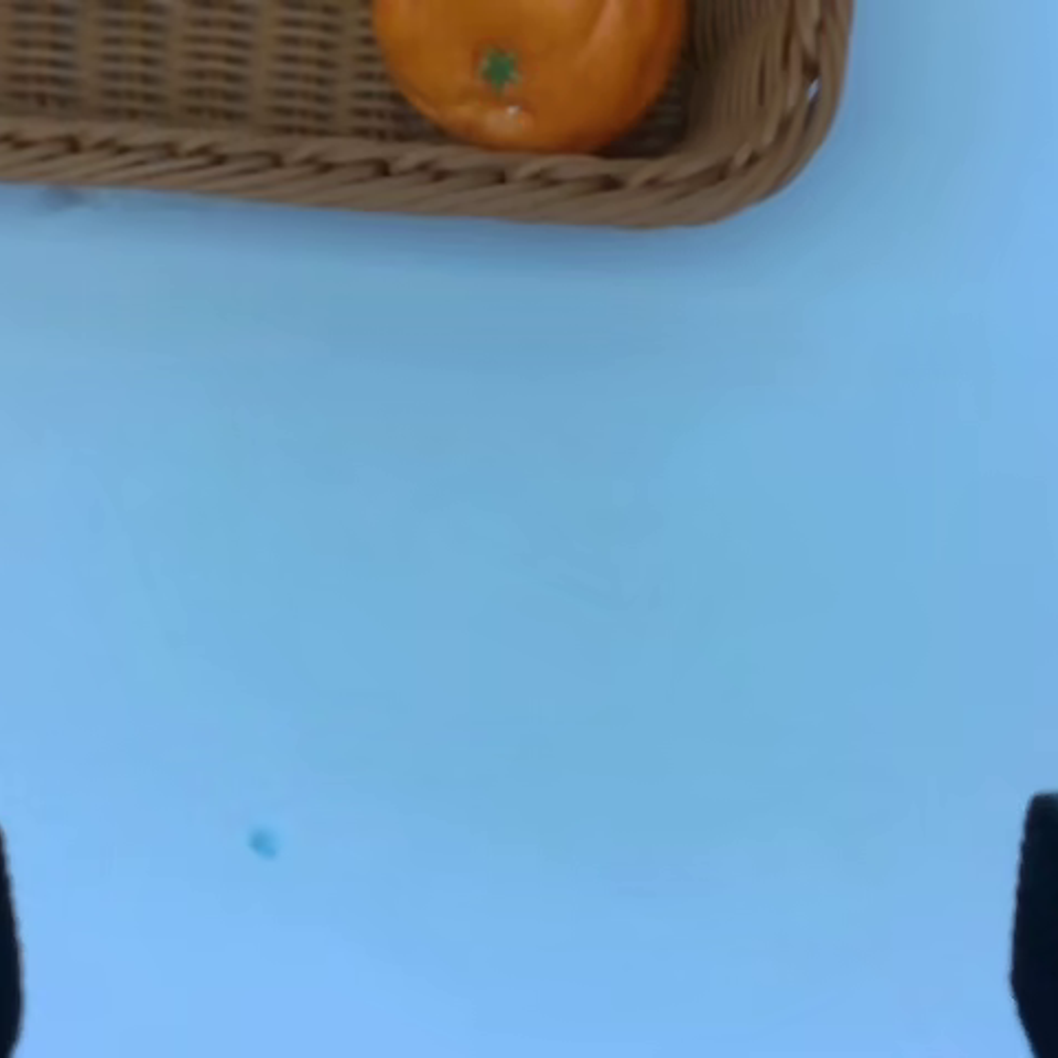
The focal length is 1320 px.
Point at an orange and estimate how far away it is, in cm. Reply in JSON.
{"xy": [523, 54], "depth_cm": 33.3}
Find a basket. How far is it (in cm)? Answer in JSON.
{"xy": [316, 177], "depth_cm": 33.4}
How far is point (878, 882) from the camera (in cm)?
35.4
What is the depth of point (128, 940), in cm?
36.6
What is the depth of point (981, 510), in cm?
36.5
